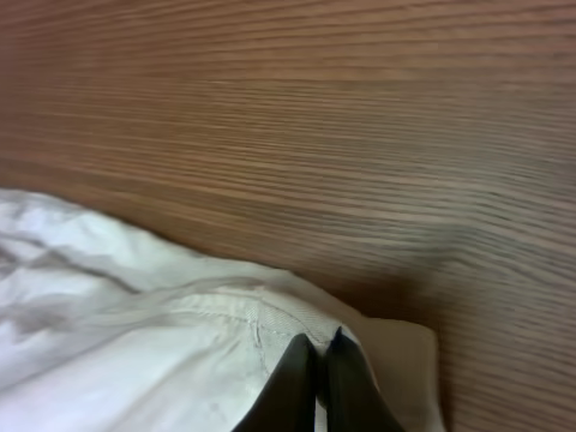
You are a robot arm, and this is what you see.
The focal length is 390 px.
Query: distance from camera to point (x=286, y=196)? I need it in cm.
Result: 24.3 cm.
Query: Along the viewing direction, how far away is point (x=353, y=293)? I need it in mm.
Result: 218 mm.
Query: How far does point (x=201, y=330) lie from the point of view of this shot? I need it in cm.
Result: 23.1 cm.
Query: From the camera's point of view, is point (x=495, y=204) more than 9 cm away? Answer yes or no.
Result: Yes.
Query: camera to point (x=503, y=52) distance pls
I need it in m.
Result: 0.205 m.
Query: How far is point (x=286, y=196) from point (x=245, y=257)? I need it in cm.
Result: 4.6 cm.
